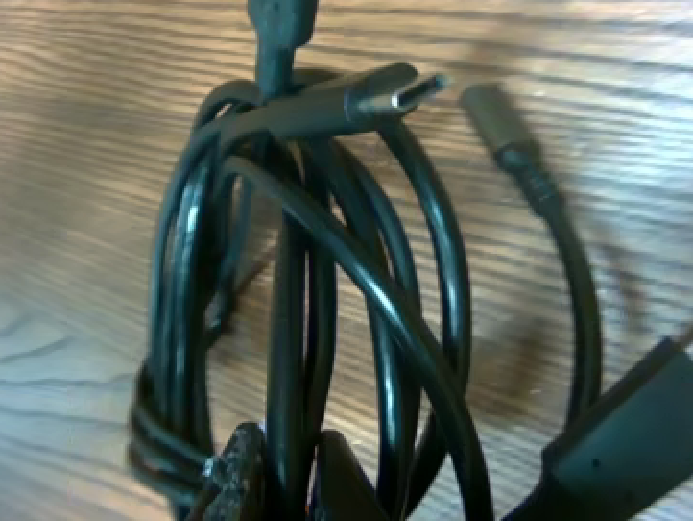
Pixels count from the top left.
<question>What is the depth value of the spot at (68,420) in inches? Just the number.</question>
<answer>9.5</answer>
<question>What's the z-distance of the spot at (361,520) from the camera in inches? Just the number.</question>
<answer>2.6</answer>
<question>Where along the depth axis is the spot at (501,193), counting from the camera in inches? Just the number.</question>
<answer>6.0</answer>
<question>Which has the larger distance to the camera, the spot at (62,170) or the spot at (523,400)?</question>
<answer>spot at (62,170)</answer>
